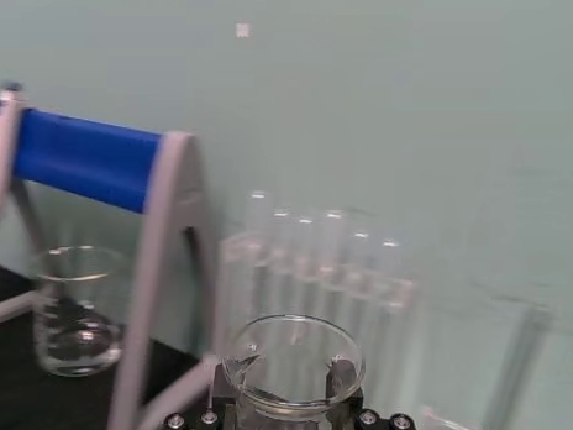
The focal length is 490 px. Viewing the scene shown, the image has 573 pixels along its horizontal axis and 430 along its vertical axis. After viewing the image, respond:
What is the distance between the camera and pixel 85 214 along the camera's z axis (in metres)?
0.61

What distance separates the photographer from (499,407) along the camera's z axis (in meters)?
0.40

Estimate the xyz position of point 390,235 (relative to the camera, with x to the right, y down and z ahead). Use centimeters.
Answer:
(8.7, 1.7, 41.3)

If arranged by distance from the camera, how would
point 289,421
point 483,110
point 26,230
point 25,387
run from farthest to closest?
point 26,230 > point 25,387 > point 483,110 > point 289,421

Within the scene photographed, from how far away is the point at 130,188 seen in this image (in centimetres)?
40.9

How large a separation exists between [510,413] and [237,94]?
0.36 meters

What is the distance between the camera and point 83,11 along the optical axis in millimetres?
532

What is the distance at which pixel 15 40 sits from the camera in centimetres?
60.0

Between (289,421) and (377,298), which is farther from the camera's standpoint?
(377,298)

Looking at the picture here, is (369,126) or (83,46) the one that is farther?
(83,46)

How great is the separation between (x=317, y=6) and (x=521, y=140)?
0.19 meters

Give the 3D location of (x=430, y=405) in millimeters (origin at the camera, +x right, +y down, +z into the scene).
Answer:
(126, 168, 429)

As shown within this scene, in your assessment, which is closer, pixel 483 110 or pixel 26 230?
pixel 483 110

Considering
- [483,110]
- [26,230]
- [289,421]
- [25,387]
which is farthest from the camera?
[26,230]

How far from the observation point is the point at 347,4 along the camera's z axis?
0.39 meters

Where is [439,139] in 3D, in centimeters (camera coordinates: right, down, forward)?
(11.5, -5.8, 37.7)

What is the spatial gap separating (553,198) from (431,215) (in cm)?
8.5

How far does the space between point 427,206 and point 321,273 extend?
0.10 meters

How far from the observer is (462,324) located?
15.72 inches

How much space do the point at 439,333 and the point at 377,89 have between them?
0.21 metres

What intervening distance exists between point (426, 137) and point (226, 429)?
29.9 cm

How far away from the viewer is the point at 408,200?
399 millimetres

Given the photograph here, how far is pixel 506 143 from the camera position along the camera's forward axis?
1.163ft
